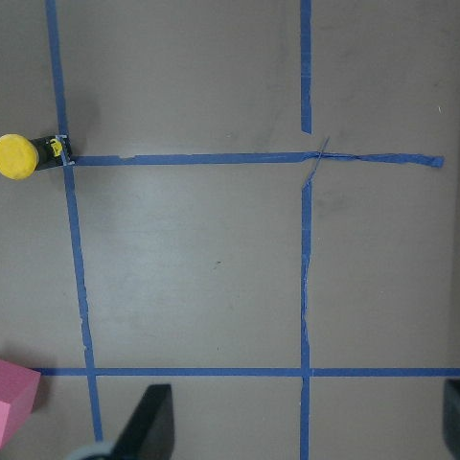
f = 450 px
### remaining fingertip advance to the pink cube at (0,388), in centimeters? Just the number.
28.6

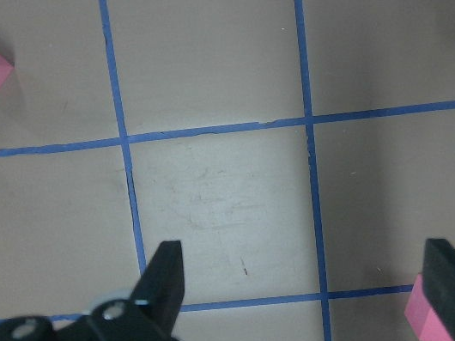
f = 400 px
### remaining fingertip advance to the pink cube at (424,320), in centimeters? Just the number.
28.7

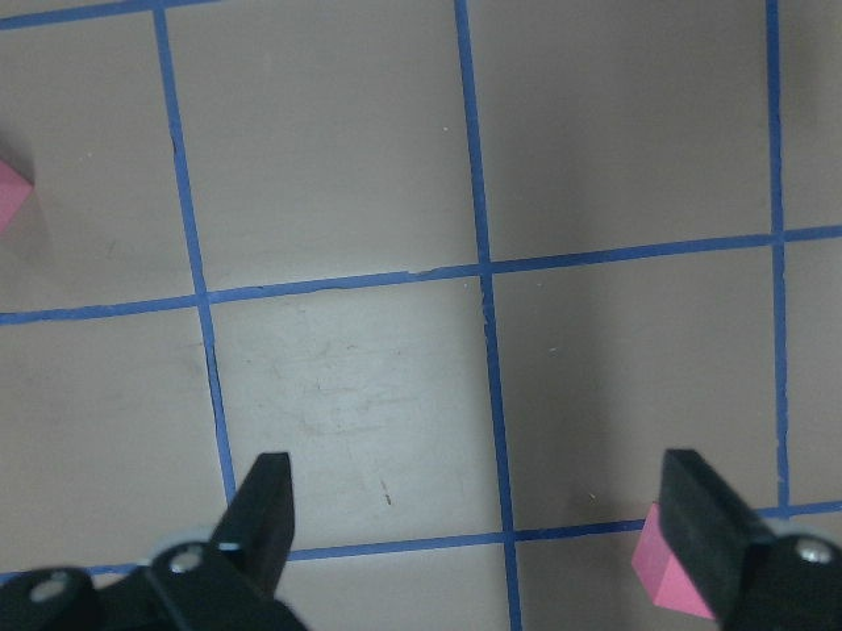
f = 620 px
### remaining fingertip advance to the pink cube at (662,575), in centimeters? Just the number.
28.7

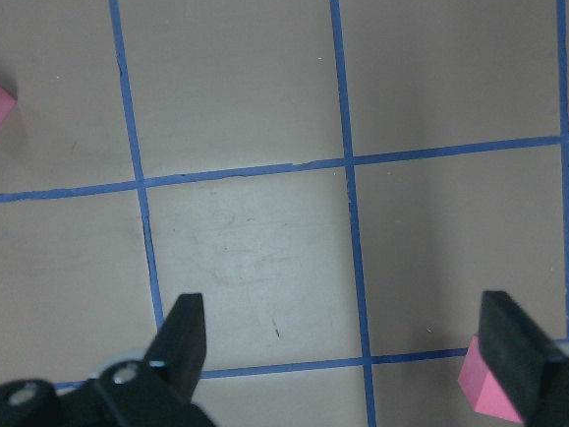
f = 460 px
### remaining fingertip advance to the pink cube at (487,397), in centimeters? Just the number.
28.4

